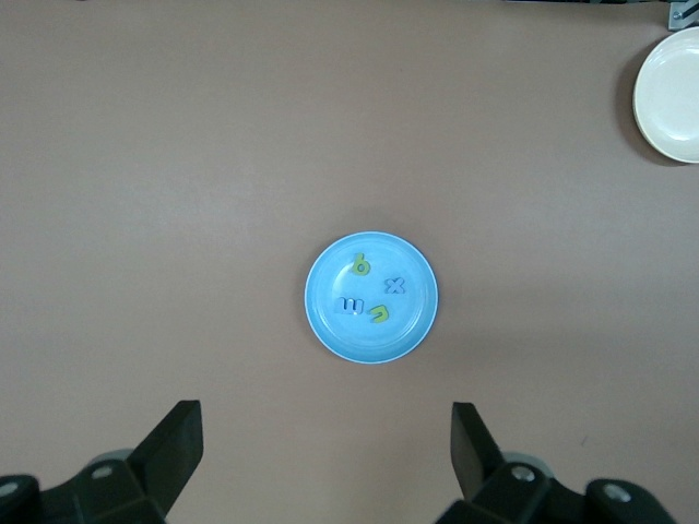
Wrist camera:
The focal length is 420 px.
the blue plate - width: 199 mm
